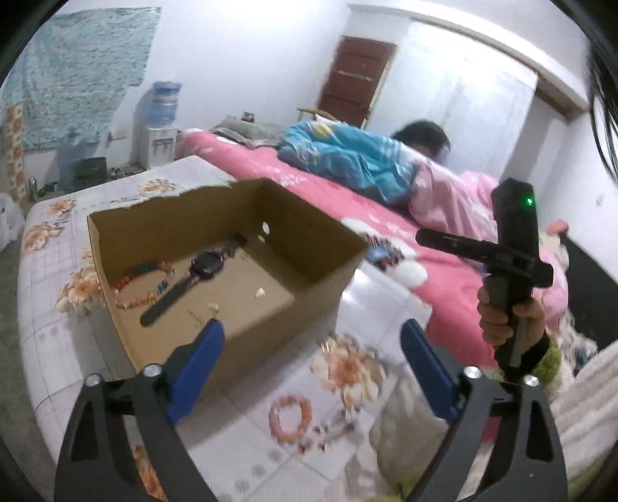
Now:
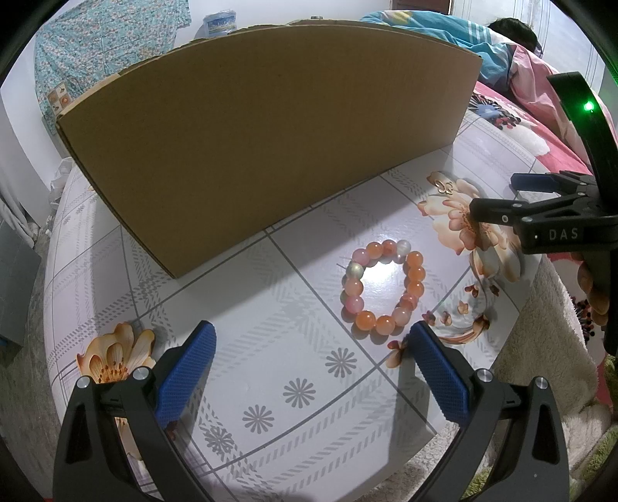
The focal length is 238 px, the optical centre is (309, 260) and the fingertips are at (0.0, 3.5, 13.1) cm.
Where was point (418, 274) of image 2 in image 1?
[308, 410]
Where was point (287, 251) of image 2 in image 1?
[235, 403]
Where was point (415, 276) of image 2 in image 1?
[306, 412]
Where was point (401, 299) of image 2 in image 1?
[300, 424]
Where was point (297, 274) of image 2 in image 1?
[243, 416]
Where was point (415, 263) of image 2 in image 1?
[306, 405]
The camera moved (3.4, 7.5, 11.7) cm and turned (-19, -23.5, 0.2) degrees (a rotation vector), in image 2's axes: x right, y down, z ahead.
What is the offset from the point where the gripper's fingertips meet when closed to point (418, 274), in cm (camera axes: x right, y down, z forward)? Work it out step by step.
Same point in image 1: (308, 410)
Lens distortion: too large to triangulate
Estimated depth ≈ 12.1 cm
Right of the camera ≈ 6.0 cm
Down from the camera ≈ 0.8 cm
From the fingertips = (right, down, depth) - fingertips = (6.0, 0.8, 12.1) - (0.0, 3.5, 13.1) = (6.0, -2.7, -1.0) cm
Between the fingers? no
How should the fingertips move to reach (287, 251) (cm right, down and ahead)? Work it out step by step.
Same point in image 1: (235, 403)
Lens distortion: too large to triangulate
Estimated depth ≈ 13.8 cm
Right of the camera = (x - centre x) · depth / focal length = (287 - 309) · 13.8 / 238 = -1.3 cm
Down from the camera = (y - centre y) · depth / focal length = (251 - 260) · 13.8 / 238 = -0.5 cm
From the fingertips = (right, down, depth) - fingertips = (-1.3, -0.5, 13.8) - (0.0, 3.5, 13.1) = (-1.3, -4.0, 0.7) cm
Between the fingers? no
